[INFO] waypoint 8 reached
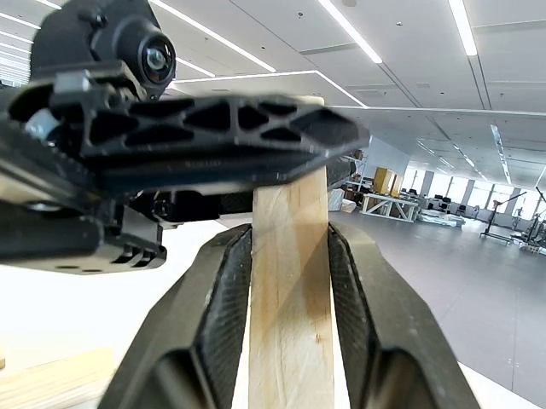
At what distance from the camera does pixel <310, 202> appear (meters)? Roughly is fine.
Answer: About 0.10 m from the camera.
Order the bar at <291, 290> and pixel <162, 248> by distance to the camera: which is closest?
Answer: Looks like the bar at <291, 290>.
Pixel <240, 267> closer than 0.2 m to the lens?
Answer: yes
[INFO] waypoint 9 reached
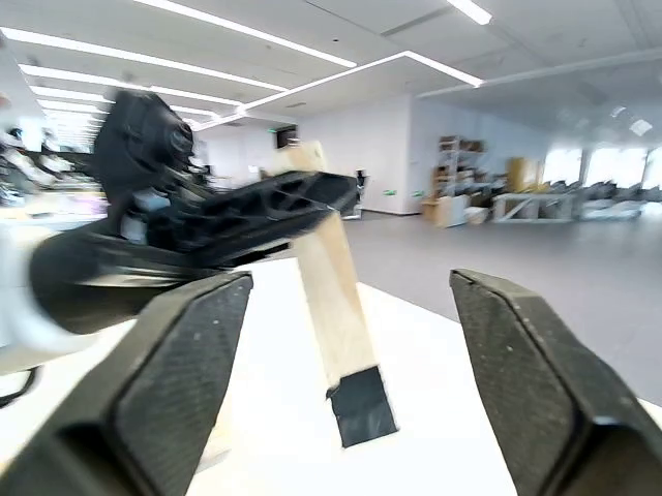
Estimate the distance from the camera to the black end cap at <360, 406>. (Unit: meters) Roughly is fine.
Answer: Depth: 0.15 m.
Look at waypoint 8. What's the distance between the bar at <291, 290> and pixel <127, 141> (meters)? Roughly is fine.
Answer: About 0.07 m, straight-line.
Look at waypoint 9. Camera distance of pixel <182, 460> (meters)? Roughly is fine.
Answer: I'd estimate 0.06 m.
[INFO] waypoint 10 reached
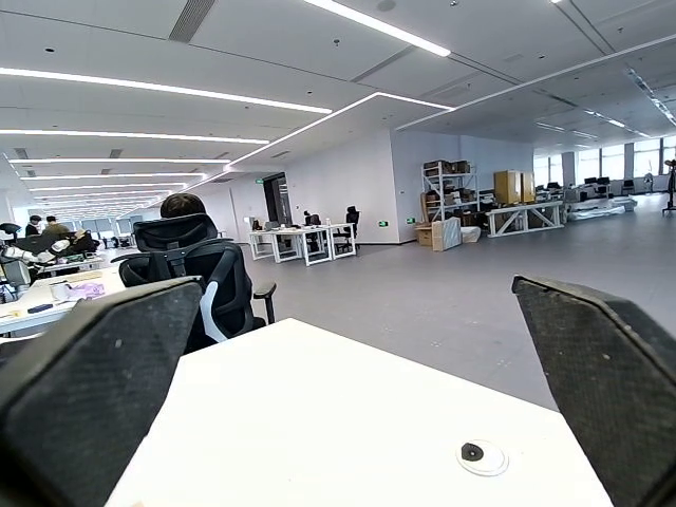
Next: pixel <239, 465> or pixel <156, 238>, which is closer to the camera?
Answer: Pixel <239, 465> is closer.
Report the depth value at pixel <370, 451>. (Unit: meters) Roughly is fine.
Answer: Approximately 0.42 m.
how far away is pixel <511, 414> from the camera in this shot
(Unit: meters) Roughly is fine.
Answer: Approximately 0.45 m.
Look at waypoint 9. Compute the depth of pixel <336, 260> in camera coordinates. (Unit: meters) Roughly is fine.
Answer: Somewhere near 0.15 m.
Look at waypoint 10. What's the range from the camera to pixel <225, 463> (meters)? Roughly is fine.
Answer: That's 0.43 m.
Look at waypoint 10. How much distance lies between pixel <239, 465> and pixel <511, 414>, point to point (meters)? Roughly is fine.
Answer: Estimated: 0.38 m.
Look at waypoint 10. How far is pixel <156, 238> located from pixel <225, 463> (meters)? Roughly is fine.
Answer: Roughly 1.06 m.
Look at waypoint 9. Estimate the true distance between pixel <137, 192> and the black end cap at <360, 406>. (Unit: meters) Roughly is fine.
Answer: I'd say 0.14 m.
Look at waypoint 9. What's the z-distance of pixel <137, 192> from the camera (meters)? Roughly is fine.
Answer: It's roughly 0.14 m from the lens.
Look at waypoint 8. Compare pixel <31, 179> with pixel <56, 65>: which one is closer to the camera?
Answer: It looks like pixel <31, 179> is nearer.
